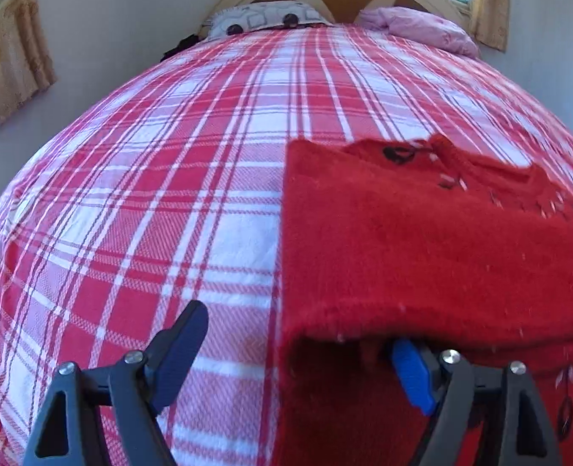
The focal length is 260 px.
Q: Report the depth value at the spot at (346, 176).
A: The camera is 6.3in from the spot at (346, 176).
Q: Give the 3D distance separating the spot at (199, 23) and the spot at (80, 153).
A: approx 64.9in
Q: How far do you reckon the spot at (193, 91) is from the spot at (319, 204)?
A: It's about 14.3in.
Q: Please give distance of the spot at (267, 160) from the spot at (145, 65).
A: It's about 77.7in.
Q: How far back from the lens is the spot at (80, 153)?
A: I'd say 10.8in.
Q: Say the depth of the spot at (267, 160).
A: That's 8.6in.
Q: whats closer to the camera the spot at (319, 204) or the spot at (145, 65)
A: The spot at (319, 204), I think.
